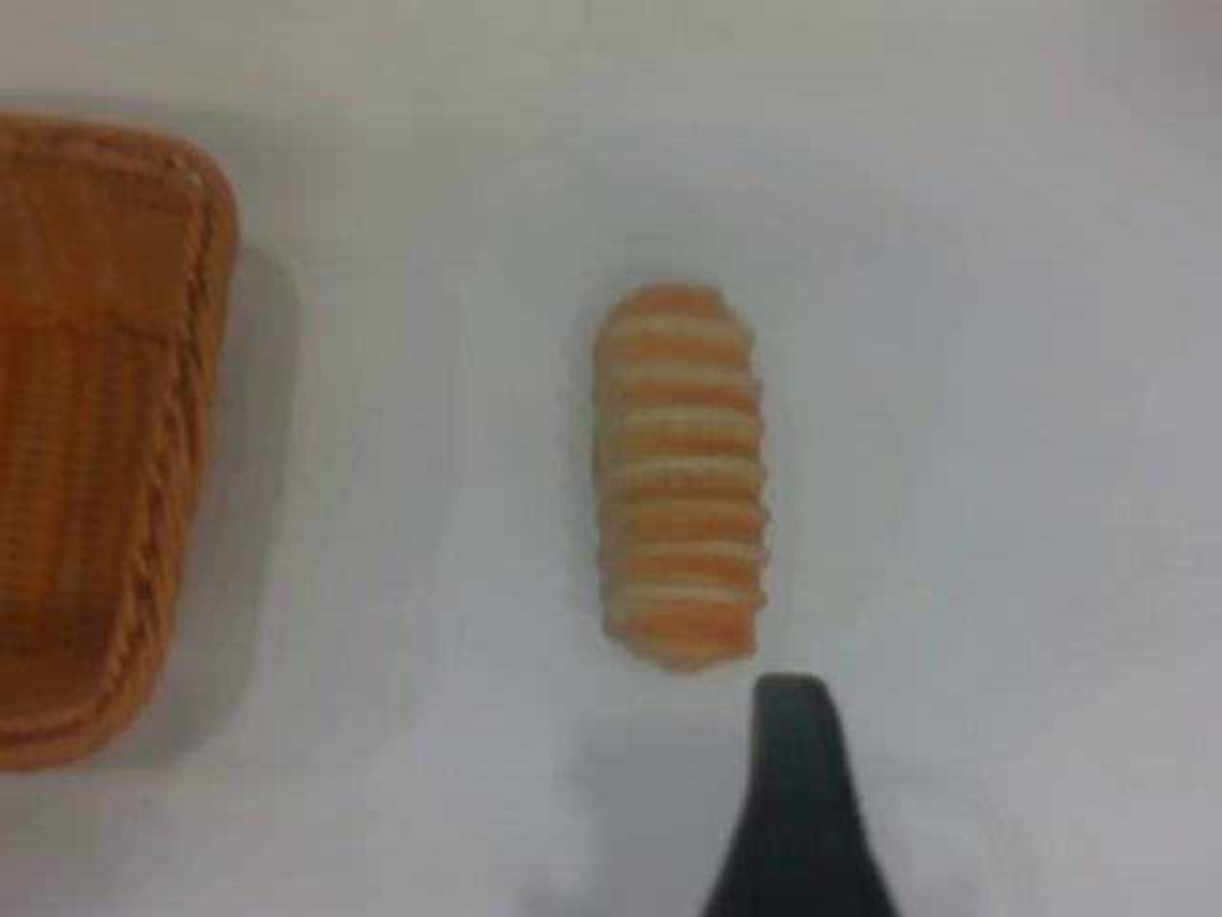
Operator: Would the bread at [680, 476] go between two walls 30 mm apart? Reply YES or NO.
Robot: NO
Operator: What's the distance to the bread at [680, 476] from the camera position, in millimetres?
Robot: 406 mm
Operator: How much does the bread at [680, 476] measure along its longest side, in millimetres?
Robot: 141 mm
